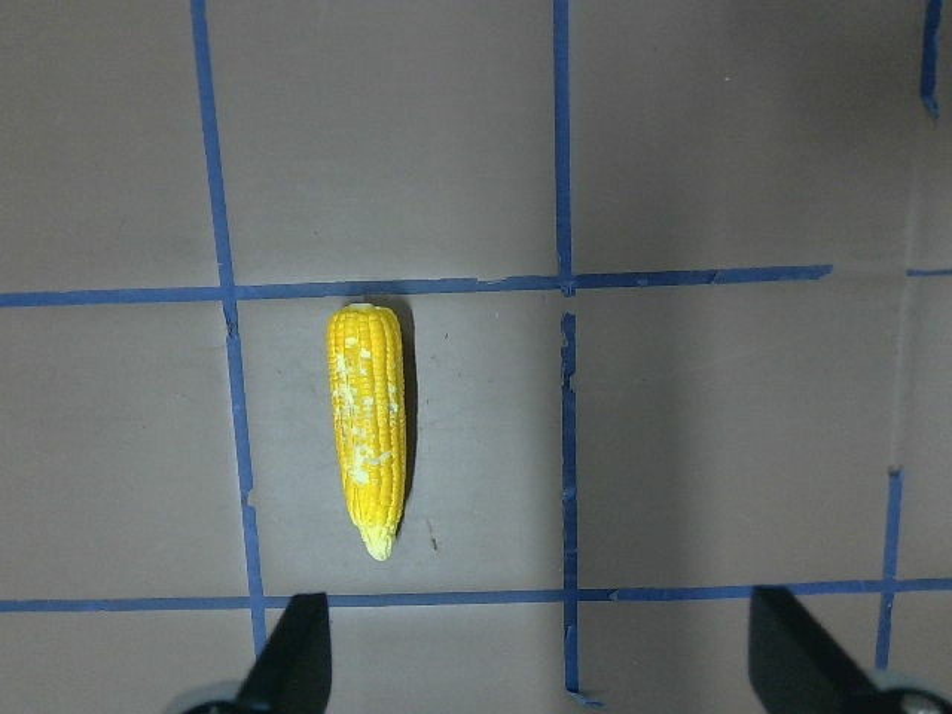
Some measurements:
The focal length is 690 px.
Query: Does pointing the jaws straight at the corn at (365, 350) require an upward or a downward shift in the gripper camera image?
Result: Up
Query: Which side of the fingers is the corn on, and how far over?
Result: 8.8 cm to the left
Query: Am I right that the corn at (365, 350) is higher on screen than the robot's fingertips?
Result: Yes
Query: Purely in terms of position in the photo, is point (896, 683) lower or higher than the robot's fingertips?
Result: Lower
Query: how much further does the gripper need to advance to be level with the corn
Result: 28.3 cm
